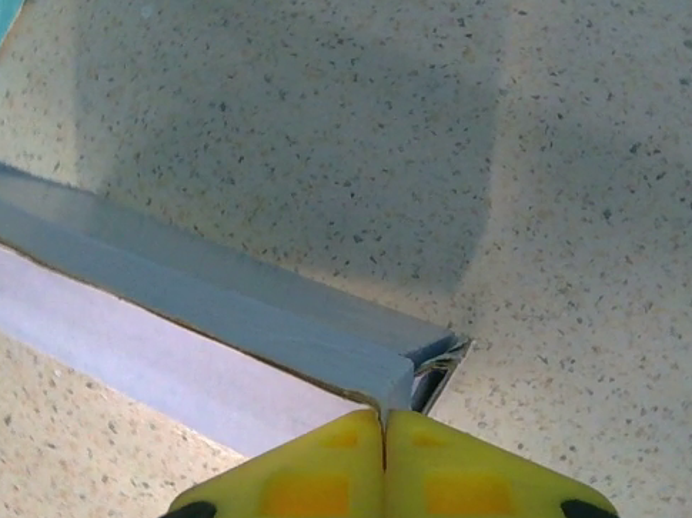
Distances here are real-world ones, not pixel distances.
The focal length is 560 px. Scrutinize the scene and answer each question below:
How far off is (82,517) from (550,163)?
0.277m

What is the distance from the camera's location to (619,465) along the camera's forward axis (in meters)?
0.227

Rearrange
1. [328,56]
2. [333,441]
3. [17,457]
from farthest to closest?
[17,457]
[328,56]
[333,441]

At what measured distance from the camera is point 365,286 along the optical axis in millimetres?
257

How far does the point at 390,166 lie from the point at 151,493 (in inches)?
7.53

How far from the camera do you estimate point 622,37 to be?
239 mm

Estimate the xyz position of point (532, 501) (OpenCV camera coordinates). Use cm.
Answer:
(2.1, 2.7, 6.3)

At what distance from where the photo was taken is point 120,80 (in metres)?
0.296

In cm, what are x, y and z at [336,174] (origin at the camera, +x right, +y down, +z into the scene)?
(-0.4, -4.0, 26.5)

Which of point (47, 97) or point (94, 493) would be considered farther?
point (47, 97)

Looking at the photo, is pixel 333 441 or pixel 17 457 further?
pixel 17 457

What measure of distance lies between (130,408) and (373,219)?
0.491 ft

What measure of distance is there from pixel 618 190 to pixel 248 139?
0.570 ft

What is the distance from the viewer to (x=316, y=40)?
0.273 m

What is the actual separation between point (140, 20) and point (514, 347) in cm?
25.3

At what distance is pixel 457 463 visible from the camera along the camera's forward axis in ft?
0.239

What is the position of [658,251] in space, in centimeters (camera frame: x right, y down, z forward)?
(13.3, -0.3, 22.9)

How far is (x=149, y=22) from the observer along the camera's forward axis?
296mm

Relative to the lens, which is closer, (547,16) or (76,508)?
(547,16)

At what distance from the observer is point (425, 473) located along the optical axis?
0.071m

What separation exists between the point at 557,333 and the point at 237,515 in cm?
20.1

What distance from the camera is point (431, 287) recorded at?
0.821ft

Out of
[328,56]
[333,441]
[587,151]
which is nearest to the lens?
[333,441]
